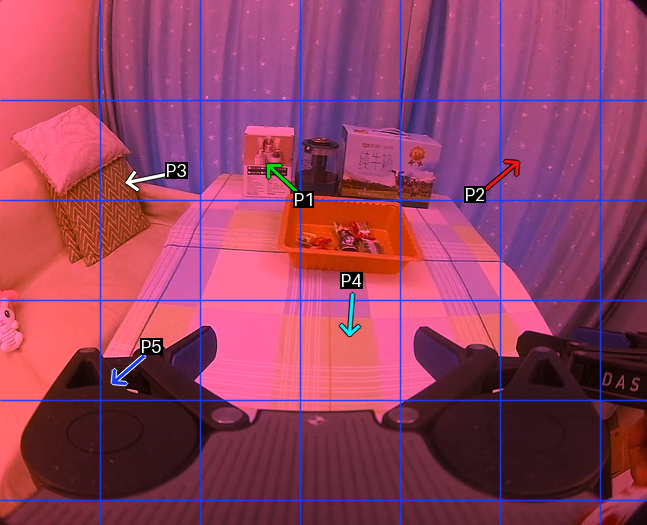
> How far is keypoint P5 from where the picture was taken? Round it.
6 centimeters.
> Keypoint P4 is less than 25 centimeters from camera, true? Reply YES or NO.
NO.
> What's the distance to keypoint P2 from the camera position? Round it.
87 centimeters.
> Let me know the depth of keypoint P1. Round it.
79 centimeters.
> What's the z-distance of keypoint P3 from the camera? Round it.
116 centimeters.
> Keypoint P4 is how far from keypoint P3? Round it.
123 centimeters.
